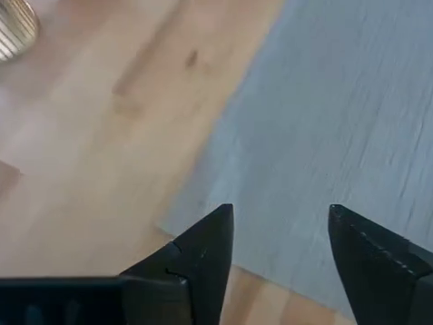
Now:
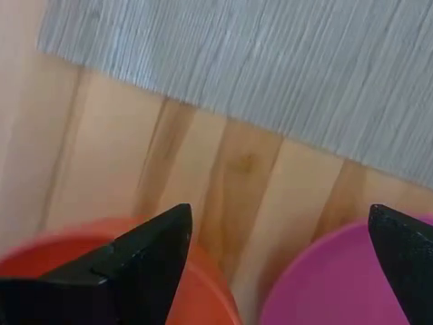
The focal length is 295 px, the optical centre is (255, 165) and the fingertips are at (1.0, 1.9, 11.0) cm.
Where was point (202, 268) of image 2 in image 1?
out of view
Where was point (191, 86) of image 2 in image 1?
[264, 262]
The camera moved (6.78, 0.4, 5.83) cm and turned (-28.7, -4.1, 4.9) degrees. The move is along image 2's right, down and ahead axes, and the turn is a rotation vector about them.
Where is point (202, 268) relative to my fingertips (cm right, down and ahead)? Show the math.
In image 1: out of view, so can't triangulate
Estimated depth ≈ 17.1 cm
Right of the camera = (x − centre x) × depth ÷ focal length = (202 − 255) × 17.1 ÷ 295 = -3.1 cm
Down from the camera = (y − centre y) × depth ÷ focal length = (268 − 165) × 17.1 ÷ 295 = 6.0 cm
Offset = (right, down, depth) − fingertips = (-3.1, 6.0, 17.1) − (1.0, 1.9, 11.0) = (-4.1, 4.1, 6.1) cm
Is that point where the fingertips would close? no
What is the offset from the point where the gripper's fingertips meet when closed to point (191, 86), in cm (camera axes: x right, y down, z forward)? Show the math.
In image 1: (264, 262)
Lens distortion: small
Without the rotation = (264, 262) rotated by (28.7, 4.1, -4.9) degrees = (287, 109)
Disparity in x = 287 − 191 = 96 px
Pixels from centre = 287 − 255 = 32 px
Depth = (focal length × move right − pixels from centre × move ahead) ÷ disparity = (295 × 6.78 − 32 × 5.83) ÷ 96 = (2000.1 − 186.56) ÷ 96 = 1813.54 ÷ 96 = 18.9 cm
Right of the camera = (x − centre x) × depth ÷ focal length = (191 − 255) × 18.9 ÷ 295 = -4.1 cm
Down from the camera = (y − centre y) × depth ÷ focal length = (86 − 165) × 18.9 ÷ 295 = -5.1 cm
Offset = (right, down, depth) − fingertips = (-4.1, -5.1, 18.9) − (1.0, 1.9, 11.0) = (-5.1, -7.0, 7.9) cm
Is that point where the fingertips would close? no
